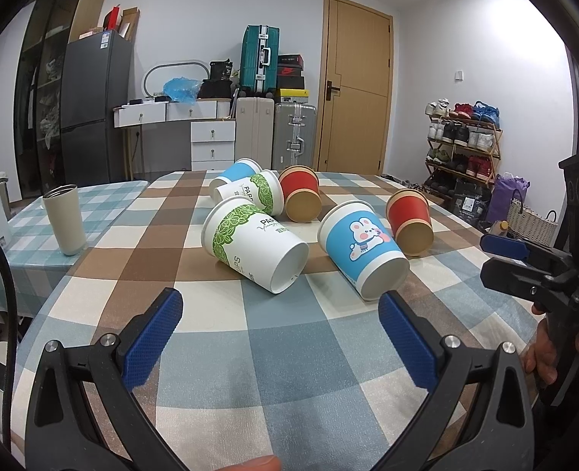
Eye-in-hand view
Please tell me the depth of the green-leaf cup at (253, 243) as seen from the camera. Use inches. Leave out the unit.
8.4
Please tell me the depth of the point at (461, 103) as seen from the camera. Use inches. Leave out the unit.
76.6
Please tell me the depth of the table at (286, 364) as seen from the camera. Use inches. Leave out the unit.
6.3
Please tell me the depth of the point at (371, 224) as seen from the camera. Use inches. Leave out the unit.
9.2
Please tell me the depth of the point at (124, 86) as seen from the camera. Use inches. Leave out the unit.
59.1
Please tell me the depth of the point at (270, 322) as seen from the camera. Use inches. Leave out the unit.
7.8
